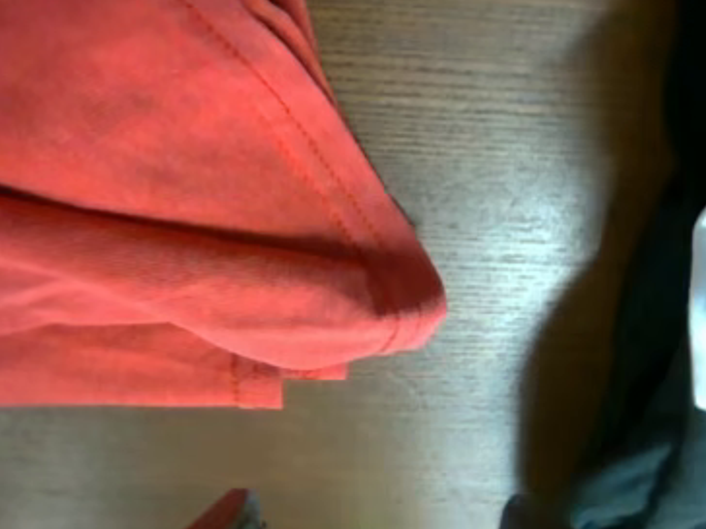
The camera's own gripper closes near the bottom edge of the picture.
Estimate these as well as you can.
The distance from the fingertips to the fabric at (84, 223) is 103 mm.
